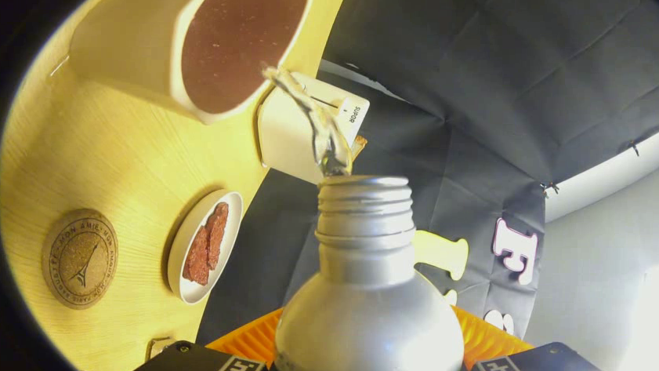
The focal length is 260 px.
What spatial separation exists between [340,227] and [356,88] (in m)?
0.956

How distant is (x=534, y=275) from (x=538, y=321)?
101.7 centimetres

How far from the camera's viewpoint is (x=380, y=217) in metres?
0.073

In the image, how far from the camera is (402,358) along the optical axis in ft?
0.179

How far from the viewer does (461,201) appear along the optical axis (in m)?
0.855

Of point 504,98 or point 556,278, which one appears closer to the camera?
point 504,98

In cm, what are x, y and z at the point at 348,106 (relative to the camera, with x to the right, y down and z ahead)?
(2.5, -13.9, 37.7)

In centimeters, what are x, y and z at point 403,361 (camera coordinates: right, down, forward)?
(1.9, 5.7, 5.4)

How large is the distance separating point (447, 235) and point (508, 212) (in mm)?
421

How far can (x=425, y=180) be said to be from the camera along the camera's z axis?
83.8cm

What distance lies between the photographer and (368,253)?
0.235 ft

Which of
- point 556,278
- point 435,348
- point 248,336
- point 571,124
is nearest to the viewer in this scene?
point 435,348

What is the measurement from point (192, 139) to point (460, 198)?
0.881m

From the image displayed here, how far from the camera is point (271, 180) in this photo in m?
0.683

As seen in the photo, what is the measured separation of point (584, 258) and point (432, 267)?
5.776ft

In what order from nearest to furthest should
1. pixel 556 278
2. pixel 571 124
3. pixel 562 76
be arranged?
pixel 562 76, pixel 571 124, pixel 556 278

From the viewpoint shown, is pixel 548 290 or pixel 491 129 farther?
pixel 548 290

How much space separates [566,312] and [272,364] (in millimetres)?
2187

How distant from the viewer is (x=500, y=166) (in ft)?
3.344

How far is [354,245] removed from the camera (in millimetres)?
72

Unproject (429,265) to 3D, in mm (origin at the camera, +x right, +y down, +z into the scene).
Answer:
(304, 283, 714)

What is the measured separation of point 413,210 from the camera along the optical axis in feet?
2.537

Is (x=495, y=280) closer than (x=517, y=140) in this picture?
Yes
